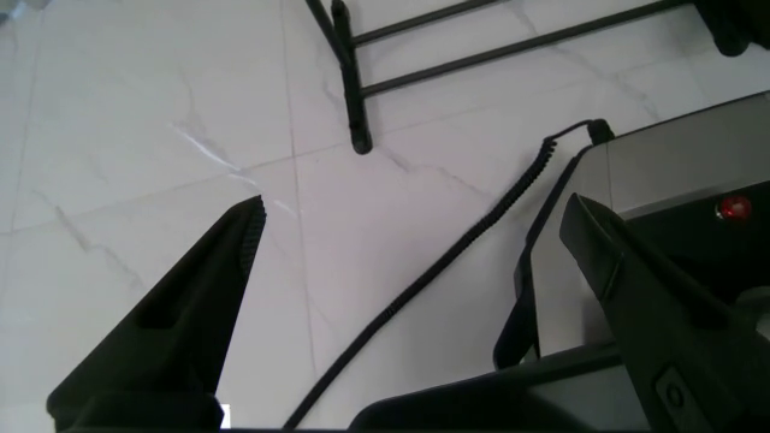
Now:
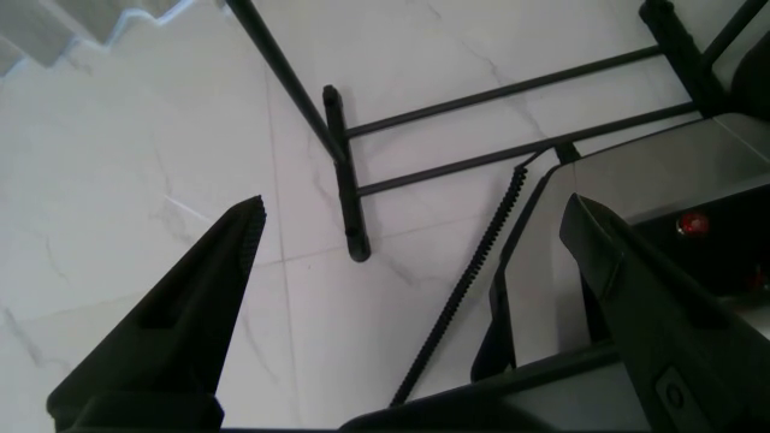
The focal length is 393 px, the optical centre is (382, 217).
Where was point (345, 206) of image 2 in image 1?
[350, 104]
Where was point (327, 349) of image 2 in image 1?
[333, 230]
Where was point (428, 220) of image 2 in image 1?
[426, 116]
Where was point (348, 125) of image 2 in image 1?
[354, 33]
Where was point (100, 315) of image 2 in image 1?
[135, 210]
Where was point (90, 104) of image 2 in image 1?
[120, 29]
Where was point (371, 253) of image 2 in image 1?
[372, 146]
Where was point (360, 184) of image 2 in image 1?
[364, 85]
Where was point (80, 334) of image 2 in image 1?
[118, 226]
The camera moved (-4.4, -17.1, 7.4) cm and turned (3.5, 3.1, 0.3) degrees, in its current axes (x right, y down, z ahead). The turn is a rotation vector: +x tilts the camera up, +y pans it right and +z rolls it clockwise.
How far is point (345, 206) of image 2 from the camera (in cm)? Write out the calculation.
Same point in image 1: (350, 104)
Lens distortion: small
Corrected for the turn = (350, 104) rotated by (-3.5, -3.1, -0.3) degrees = (329, 129)
Parallax in y = 129 - 206 = -77 px
Pixels from centre = 129 - 217 = -88 px
Depth = (focal length * move down - pixels from centre * move ahead) / parallax = (393 * (-17.1) - (-88) * 7.4) / (-77) = (-6720.3 - (-651.2)) / (-77) = -6069.1 / (-77) = 78.8 cm
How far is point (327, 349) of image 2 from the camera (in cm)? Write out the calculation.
Same point in image 1: (333, 230)
Lens distortion: small
Corrected for the turn = (333, 230) rotated by (-3.5, -3.1, -0.3) degrees = (311, 255)
Parallax in y = 255 - 349 = -94 px
Pixels from centre = 255 - 217 = 38 px
Depth = (focal length * move down - pixels from centre * move ahead) / parallax = (393 * (-17.1) - 38 * 7.4) / (-94) = (-6720.3 - 281.2) / (-94) = -7001.5 / (-94) = 74.5 cm
